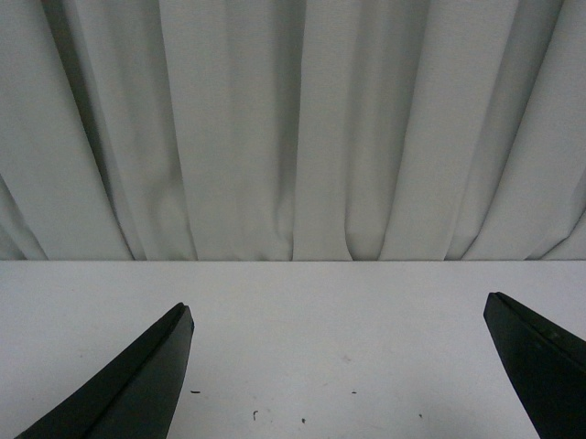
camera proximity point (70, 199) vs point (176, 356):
point (176, 356)
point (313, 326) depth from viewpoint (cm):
43.7
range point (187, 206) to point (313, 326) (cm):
22.1
